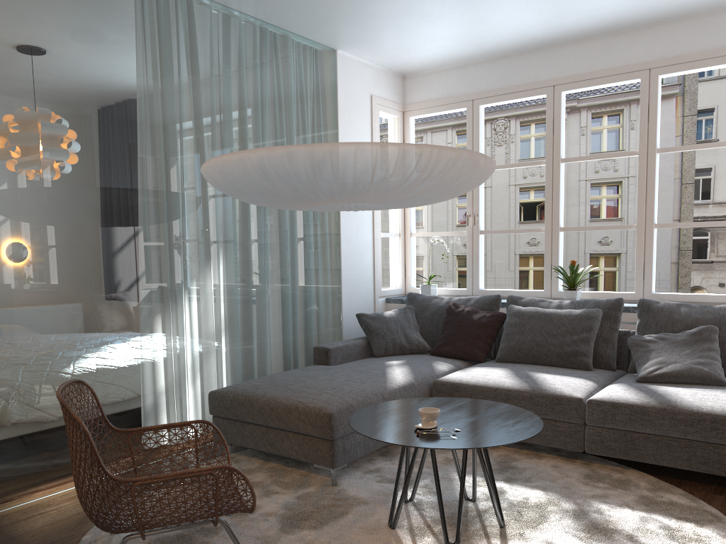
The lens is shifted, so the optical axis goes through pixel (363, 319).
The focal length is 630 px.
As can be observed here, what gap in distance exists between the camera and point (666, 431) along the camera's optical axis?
10.4 ft

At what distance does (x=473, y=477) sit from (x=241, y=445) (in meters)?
1.42

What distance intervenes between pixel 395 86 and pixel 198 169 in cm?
241

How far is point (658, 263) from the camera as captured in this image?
54442 mm

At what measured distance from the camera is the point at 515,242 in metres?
62.8

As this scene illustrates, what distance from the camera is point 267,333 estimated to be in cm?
442

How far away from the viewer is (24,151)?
9.94 feet

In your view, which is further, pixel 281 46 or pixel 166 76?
pixel 281 46

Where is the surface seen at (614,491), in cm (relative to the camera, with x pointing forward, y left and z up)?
(310, -124, -85)

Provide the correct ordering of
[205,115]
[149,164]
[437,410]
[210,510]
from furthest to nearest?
[205,115] > [149,164] > [437,410] > [210,510]

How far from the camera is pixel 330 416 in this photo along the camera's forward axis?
321cm

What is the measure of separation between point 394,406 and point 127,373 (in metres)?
1.58

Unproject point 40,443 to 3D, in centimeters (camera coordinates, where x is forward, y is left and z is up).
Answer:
(316, 163, -63)

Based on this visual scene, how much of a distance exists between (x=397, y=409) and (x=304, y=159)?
4.02ft

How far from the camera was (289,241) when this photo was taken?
4551 millimetres

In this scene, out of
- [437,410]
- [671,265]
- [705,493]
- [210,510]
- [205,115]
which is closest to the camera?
[210,510]

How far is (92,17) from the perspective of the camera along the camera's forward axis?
327 cm

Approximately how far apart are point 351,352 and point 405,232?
165 cm

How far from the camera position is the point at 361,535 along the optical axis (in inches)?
105

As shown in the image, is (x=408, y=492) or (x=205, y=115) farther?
(x=205, y=115)

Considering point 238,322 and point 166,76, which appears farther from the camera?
point 238,322

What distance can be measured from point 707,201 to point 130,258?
2301 inches

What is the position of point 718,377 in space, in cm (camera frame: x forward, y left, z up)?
(347, -197, -32)
